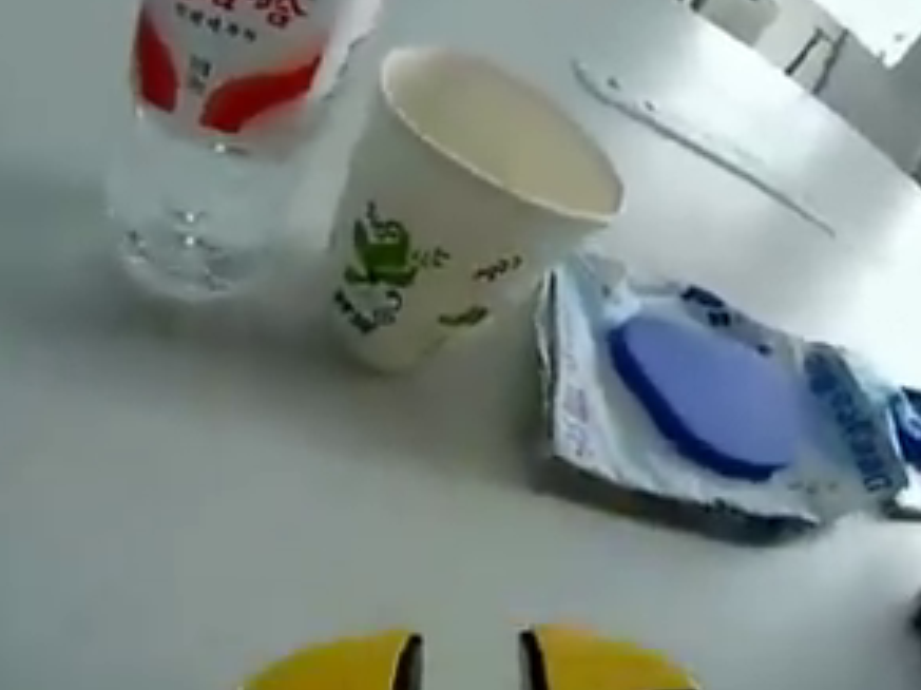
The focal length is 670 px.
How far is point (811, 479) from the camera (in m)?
0.268
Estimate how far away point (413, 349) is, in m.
0.197
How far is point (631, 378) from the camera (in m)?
0.248
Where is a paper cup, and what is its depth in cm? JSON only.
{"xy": [476, 185], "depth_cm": 14.9}
